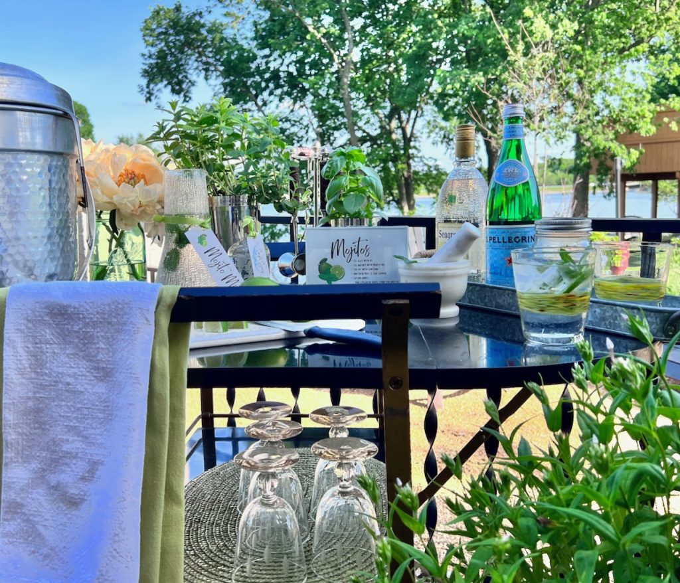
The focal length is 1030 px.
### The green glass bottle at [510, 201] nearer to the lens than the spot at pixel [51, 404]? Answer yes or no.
No.

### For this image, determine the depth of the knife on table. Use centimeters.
127 cm.

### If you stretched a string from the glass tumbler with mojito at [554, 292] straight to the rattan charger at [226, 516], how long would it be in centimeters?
55 cm.

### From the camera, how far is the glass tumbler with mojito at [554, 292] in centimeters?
119 cm.

